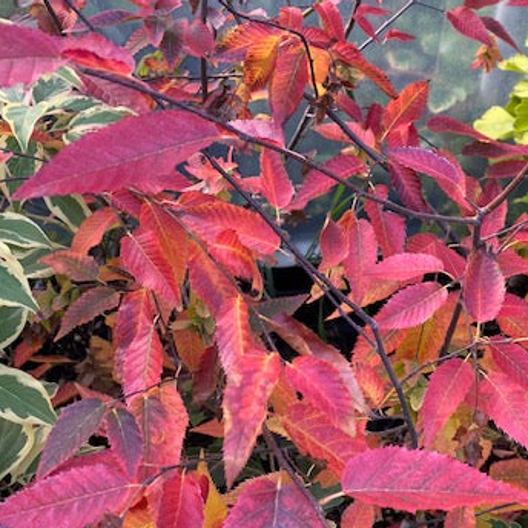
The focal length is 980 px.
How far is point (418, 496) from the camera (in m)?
0.41
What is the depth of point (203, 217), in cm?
57.9
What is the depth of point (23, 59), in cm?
36.7
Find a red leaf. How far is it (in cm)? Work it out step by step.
Position in the image: (123, 155)
Edge pixels: (14, 194), (215, 126)
Apparent size = sqrt((215 - 14)^2 + (194 - 126)^2) = 212 px
Actual size ≈ 8.5 cm
Distance = focal length * actual size / apparent size = 980 * 8.5 / 212 = 39.3 cm
